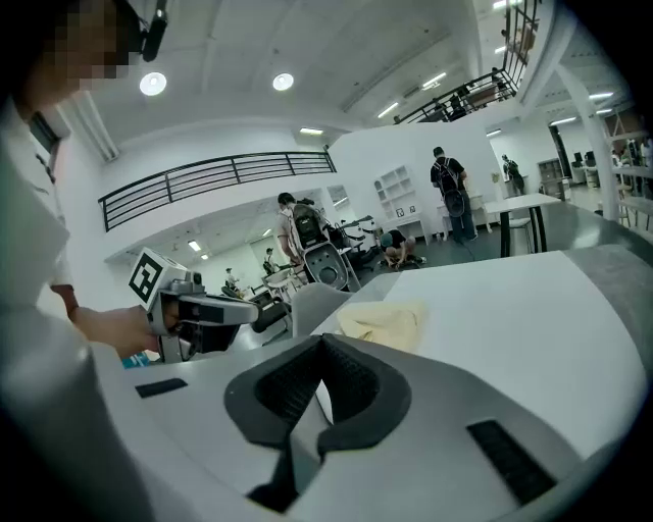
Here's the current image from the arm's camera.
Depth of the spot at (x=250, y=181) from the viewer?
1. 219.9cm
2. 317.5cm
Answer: 2
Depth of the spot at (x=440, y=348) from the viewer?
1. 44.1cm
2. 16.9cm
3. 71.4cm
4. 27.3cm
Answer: 4
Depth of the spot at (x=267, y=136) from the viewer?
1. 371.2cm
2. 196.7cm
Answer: 1
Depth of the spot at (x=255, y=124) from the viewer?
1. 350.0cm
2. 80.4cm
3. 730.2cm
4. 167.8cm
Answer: 1
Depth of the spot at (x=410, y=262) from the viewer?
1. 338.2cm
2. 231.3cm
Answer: 2
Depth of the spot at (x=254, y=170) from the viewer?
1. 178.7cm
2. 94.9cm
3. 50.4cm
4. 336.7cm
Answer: 4
